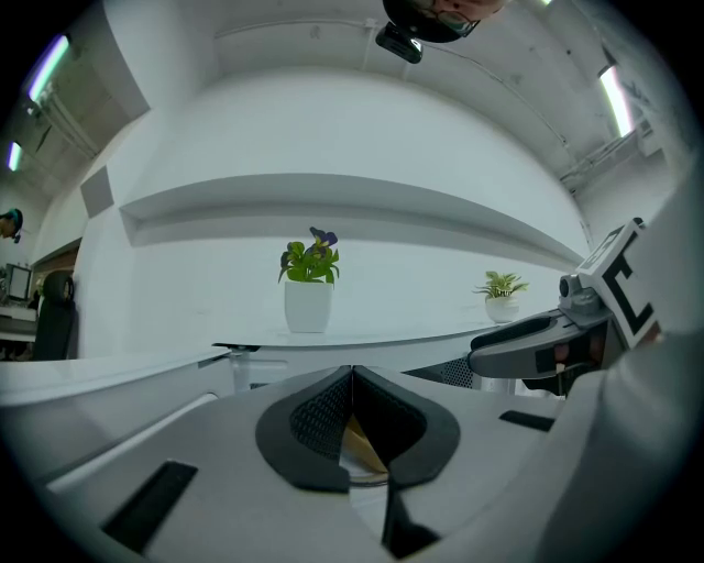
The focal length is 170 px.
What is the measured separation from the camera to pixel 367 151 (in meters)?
0.531

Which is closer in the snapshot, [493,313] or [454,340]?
[454,340]

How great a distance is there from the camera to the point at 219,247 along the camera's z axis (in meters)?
0.541

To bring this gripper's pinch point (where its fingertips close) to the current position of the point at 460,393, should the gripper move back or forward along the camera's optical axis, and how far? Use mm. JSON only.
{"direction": "back", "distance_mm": 48}

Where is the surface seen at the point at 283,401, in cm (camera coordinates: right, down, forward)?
(-3.0, 5.3, 6.1)

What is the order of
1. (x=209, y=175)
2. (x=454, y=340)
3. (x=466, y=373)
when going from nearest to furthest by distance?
1. (x=454, y=340)
2. (x=466, y=373)
3. (x=209, y=175)

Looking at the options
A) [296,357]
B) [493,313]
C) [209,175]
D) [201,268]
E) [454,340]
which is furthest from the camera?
[201,268]

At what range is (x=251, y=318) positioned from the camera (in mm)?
510

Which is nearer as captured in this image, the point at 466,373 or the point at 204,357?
the point at 204,357

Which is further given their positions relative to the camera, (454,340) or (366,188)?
(366,188)

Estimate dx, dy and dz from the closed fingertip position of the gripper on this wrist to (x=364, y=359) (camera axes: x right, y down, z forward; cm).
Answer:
(0.5, 1.5, 3.0)

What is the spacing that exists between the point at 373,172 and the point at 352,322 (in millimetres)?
529

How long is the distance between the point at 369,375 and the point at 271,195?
0.684 m

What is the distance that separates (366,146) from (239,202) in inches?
22.08

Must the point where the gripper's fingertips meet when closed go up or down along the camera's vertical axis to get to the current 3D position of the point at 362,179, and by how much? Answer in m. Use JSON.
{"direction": "up", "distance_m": 0.401}

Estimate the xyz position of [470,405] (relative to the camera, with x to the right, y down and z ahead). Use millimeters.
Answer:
(50, 52, 51)

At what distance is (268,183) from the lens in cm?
49.4

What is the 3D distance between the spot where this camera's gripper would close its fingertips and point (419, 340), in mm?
80

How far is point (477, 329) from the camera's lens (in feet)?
0.613

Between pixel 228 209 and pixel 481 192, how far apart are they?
1122 millimetres

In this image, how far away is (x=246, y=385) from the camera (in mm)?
110

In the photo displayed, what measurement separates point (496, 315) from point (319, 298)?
29.3cm

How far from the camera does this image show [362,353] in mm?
141

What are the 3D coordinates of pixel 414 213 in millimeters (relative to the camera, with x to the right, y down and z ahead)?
(290, -312, 694)

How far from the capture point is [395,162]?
53.7 cm

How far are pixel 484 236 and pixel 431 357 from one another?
948mm

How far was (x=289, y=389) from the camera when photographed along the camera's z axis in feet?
0.241
